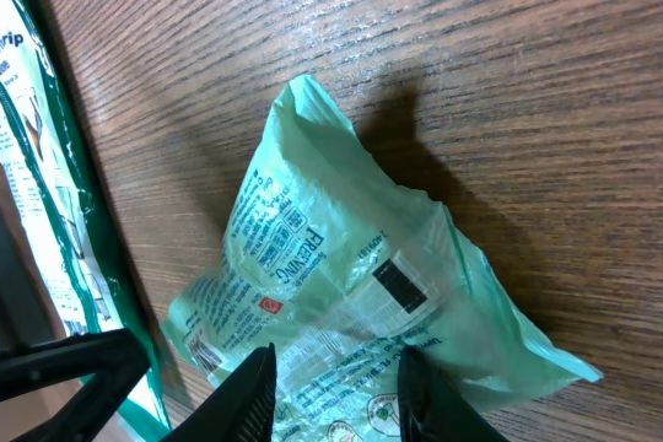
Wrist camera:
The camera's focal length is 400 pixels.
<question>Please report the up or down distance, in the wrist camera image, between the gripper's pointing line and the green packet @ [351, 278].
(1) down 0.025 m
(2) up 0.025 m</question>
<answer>(2) up 0.025 m</answer>
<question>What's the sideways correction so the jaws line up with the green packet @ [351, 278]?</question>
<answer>right 0.003 m</answer>
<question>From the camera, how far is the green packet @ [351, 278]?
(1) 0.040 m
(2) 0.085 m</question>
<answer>(2) 0.085 m</answer>
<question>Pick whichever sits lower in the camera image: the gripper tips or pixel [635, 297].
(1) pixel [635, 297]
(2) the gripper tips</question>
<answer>(2) the gripper tips</answer>
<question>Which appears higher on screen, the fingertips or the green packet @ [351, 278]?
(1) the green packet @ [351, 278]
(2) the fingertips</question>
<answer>(1) the green packet @ [351, 278]</answer>
